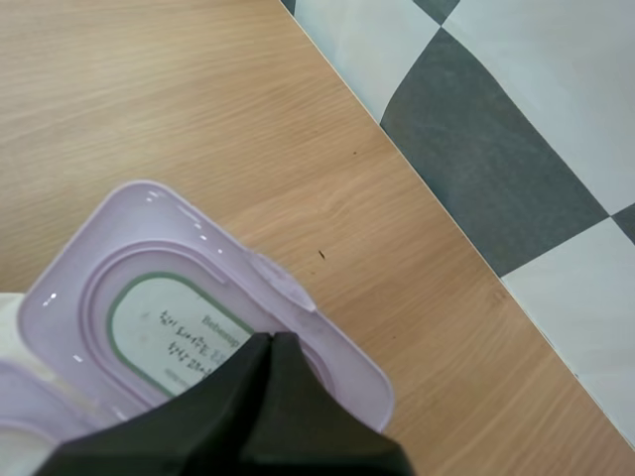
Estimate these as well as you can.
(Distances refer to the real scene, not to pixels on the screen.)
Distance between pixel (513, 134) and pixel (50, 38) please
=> 32.5 cm
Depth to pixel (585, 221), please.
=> 21.8 cm
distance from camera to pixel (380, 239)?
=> 26.8 cm
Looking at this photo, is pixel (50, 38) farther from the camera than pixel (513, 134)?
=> yes
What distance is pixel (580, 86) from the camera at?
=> 19.4 cm
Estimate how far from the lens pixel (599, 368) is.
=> 24.4 cm
